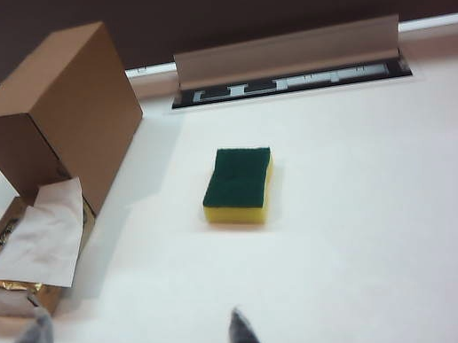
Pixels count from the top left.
1. How wide is the sponge from the gripper's point of view? Roughly is fine.
7 centimeters
